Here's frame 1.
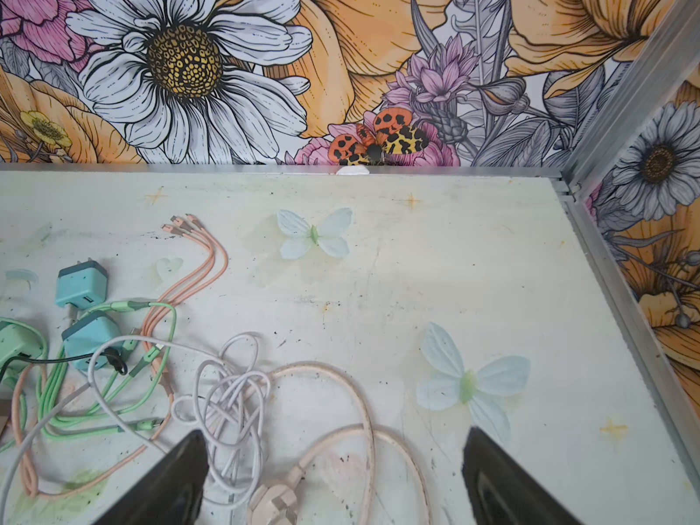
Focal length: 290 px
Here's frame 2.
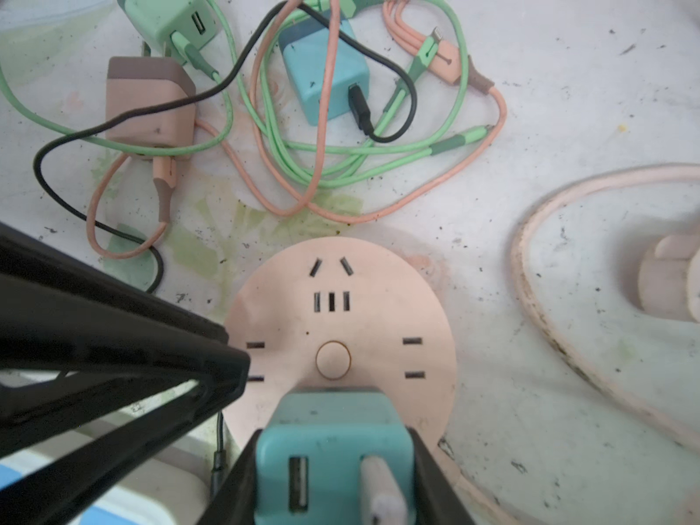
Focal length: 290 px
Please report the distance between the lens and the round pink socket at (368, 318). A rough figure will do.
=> 12 centimetres
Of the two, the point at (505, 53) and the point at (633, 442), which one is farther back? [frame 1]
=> The point at (505, 53)
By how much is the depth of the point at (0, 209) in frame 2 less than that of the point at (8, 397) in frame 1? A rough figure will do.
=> 9 centimetres
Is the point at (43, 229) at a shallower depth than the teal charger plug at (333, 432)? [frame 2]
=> No
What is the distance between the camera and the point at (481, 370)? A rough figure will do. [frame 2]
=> 15 centimetres
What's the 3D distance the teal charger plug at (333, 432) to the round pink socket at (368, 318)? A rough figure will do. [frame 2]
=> 5 centimetres
